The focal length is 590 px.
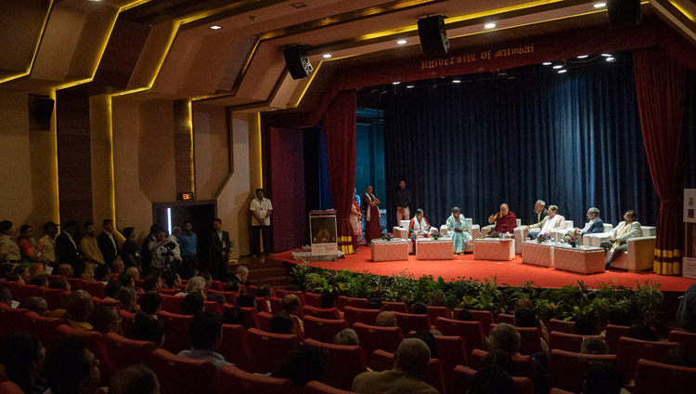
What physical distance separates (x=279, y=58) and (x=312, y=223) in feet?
9.86

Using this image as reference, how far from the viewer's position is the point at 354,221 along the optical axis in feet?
40.6

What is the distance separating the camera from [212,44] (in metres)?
9.23

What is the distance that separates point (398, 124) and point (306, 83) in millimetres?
3484

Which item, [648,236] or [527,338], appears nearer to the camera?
[527,338]

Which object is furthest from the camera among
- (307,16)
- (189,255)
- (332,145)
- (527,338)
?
(332,145)

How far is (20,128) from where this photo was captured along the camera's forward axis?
8.94 meters

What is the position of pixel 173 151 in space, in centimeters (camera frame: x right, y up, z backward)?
(-326, 86, -1094)

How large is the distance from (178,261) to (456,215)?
5122 mm

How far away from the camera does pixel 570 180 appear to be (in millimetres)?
11844

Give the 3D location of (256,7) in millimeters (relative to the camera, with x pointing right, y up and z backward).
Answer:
(-1135, 2344, -7293)

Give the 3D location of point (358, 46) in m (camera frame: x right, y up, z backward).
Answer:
(0.17, 2.42, -9.47)

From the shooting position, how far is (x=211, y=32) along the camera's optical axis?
877 cm

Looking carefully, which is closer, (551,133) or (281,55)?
(281,55)

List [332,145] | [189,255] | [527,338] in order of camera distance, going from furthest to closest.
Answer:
[332,145]
[189,255]
[527,338]

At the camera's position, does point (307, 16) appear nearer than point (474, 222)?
Yes

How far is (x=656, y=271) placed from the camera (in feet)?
27.7

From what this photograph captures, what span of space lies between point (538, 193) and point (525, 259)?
291cm

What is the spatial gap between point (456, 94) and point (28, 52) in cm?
869

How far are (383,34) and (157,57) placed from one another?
3.50 metres

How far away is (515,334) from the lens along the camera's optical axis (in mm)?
3336

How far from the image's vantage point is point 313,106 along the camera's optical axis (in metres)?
12.0

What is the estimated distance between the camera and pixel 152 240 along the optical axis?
376 inches
